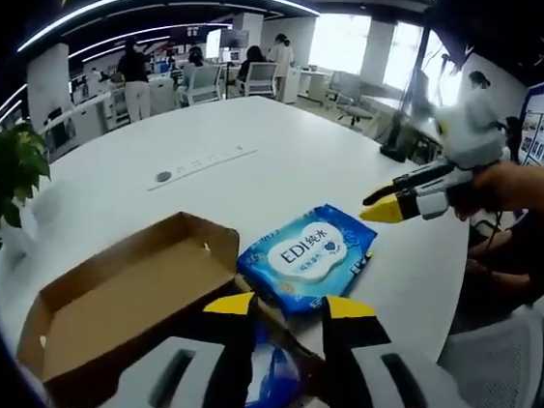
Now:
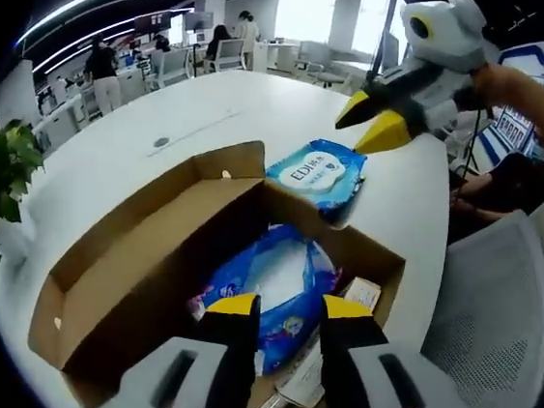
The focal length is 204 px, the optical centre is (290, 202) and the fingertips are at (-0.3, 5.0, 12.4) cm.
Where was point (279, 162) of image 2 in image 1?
[272, 234]
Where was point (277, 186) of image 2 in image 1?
[250, 284]
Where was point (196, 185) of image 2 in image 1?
[184, 243]
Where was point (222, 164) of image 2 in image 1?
[205, 236]
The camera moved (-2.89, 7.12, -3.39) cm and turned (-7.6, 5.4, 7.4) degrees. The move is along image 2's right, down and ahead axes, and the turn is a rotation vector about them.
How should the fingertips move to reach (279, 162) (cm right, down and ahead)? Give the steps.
In image 1: (272, 234)
Lens distortion: small
Corrected for the turn = (272, 234) rotated by (7.6, -5.4, -7.4) degrees = (255, 210)
Shift in y = 210 - 162 = 48 px
Pixels from centre = 210 - 202 = 8 px
Depth = (focal length * move down - pixels from centre * move ahead) / shift = (204 * 7.12 - 8 * (-3.39)) / 48 = (1452.48 - (-27.12)) / 48 = 1479.6 / 48 = 30.8 cm
Right of the camera = (x - centre x) * depth / focal length = (279 - 290) * 30.8 / 204 = -1.7 cm
Down from the camera = (y - centre y) * depth / focal length = (162 - 202) * 30.8 / 204 = -6.0 cm
Offset = (right, down, depth) - fingertips = (-1.7, -6.0, 30.8) - (-0.3, 5.0, 12.4) = (-1.4, -11.0, 18.4) cm
Between the fingers? no
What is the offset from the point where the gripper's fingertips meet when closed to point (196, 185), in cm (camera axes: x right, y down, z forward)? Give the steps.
In image 1: (184, 243)
Lens distortion: too large to triangulate
Depth ~ 27.6 cm
Right of the camera ~ -13.8 cm
Down from the camera ~ -2.5 cm
Offset = (right, down, depth) - fingertips = (-13.8, -2.5, 27.6) - (-0.3, 5.0, 12.4) = (-13.5, -7.5, 15.2) cm
Between the fingers? no
